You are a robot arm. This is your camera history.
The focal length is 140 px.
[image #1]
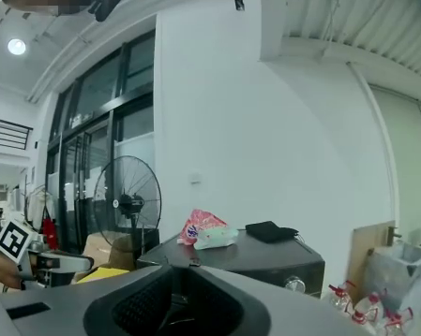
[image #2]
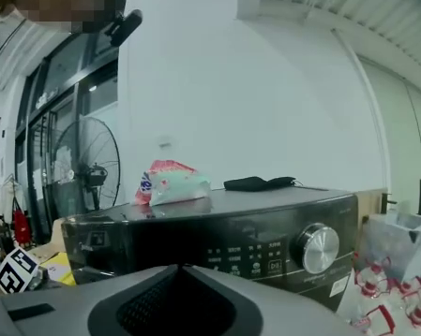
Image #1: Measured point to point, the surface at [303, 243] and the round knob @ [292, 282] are 22.5 centimeters apart.
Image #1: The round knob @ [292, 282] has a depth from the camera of 27.5 centimeters.
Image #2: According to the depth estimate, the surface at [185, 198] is 34.5 centimeters from the camera.
